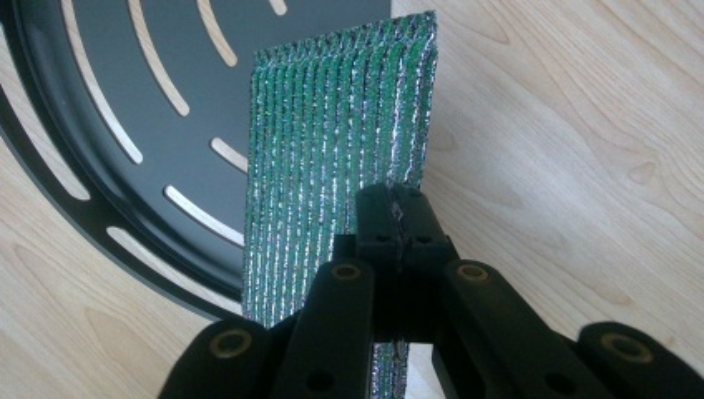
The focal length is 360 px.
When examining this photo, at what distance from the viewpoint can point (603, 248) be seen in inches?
8.03

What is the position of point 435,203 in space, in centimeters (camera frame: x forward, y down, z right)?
(20.8, 0.3, 4.9)

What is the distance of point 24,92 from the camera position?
209 mm

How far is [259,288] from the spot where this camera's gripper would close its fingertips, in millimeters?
79

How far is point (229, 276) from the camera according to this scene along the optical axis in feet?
0.703

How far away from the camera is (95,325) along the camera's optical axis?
0.221 metres

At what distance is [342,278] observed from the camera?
0.234 feet

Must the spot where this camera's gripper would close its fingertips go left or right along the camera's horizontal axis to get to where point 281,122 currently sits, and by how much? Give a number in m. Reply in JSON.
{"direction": "left", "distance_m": 0.037}

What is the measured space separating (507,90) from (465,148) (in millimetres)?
40

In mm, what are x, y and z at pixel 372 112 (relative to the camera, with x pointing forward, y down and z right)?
(112, -27, 7)

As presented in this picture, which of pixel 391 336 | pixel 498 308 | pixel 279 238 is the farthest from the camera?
pixel 279 238

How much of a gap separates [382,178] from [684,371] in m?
0.080

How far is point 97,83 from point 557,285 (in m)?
0.294

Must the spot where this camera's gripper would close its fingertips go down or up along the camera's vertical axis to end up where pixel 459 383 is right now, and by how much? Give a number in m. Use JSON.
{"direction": "down", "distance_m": 0.027}

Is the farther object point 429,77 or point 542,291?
point 542,291

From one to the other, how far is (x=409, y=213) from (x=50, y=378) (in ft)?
0.871

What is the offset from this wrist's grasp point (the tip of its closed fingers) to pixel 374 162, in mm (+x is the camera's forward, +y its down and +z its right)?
(3, -18, -1)

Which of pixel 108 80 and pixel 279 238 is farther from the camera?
pixel 108 80

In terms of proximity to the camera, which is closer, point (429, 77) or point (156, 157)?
point (429, 77)

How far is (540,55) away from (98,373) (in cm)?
32.4

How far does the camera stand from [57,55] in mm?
211

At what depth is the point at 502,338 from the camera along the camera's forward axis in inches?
2.15

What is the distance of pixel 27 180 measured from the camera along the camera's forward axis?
21.8 centimetres

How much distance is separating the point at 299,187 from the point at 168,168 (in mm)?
115

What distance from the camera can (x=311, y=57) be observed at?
5.20 inches

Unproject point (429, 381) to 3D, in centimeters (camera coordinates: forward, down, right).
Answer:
(21.2, 10.8, 4.6)

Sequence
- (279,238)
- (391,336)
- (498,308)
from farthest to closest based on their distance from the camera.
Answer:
(279,238)
(391,336)
(498,308)
